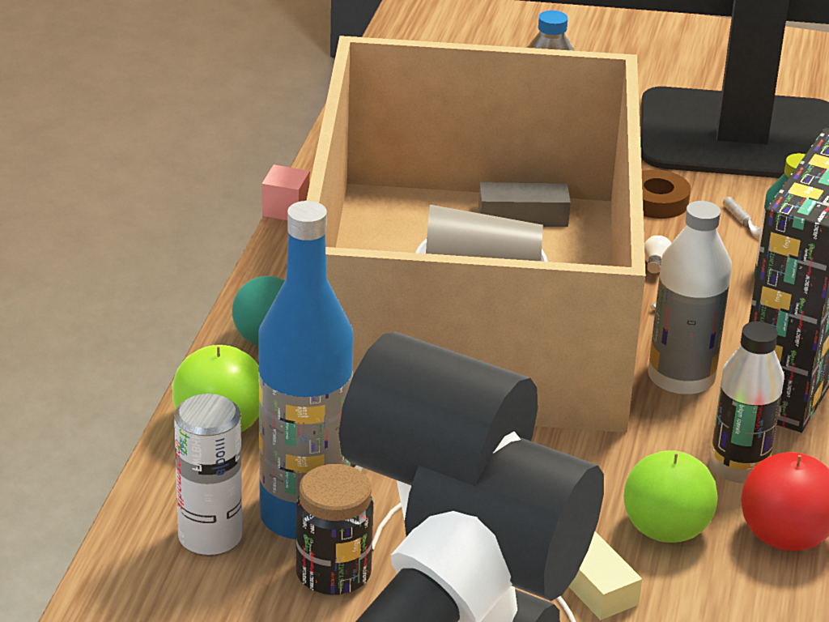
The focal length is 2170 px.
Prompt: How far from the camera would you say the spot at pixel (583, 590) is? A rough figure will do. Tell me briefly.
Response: Somewhere near 1.8 m.

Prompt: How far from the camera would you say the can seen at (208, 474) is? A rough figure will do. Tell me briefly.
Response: Somewhere near 1.7 m.

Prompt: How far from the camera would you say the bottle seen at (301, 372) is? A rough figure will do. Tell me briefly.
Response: Somewhere near 1.7 m.

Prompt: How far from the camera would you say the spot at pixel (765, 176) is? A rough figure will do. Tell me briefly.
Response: Somewhere near 2.3 m.

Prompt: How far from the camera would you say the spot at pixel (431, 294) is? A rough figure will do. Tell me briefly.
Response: Somewhere near 1.9 m.

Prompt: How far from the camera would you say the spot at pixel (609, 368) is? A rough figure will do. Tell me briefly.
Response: Somewhere near 1.9 m.

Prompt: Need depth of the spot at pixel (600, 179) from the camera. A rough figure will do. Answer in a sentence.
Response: I'd estimate 2.3 m.

